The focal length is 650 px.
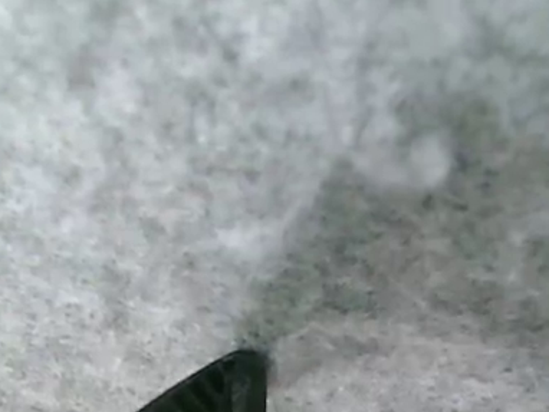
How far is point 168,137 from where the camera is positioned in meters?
0.09

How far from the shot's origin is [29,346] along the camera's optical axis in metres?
0.13

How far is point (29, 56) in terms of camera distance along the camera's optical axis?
0.281 ft

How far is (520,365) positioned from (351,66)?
0.187ft

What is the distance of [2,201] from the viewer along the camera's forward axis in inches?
4.13

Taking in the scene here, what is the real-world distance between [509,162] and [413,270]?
0.075 feet

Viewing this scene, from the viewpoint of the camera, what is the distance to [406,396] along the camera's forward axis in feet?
0.38

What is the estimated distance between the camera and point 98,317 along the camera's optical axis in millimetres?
119

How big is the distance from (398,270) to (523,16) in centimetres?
4.1

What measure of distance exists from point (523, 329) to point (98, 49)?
0.07 metres

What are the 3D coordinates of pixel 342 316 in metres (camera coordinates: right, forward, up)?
(0.011, 0.105, -0.018)

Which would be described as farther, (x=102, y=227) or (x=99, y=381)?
(x=99, y=381)

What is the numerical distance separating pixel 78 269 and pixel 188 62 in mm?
48

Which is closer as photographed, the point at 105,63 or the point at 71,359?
the point at 105,63

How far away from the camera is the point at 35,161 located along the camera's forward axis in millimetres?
98

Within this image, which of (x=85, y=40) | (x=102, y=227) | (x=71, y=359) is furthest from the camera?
(x=71, y=359)

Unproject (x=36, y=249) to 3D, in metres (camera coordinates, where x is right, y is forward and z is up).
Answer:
(-0.040, 0.111, -0.007)

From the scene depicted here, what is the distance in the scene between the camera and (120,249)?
10.7 centimetres

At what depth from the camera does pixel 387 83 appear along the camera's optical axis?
77 mm

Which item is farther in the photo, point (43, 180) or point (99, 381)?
point (99, 381)

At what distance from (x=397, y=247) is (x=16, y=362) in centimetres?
8.5

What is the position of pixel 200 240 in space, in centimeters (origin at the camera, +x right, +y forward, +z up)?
(-1.1, 10.1, -0.5)

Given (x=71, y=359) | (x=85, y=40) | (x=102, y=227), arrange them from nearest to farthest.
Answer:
(x=85, y=40) → (x=102, y=227) → (x=71, y=359)
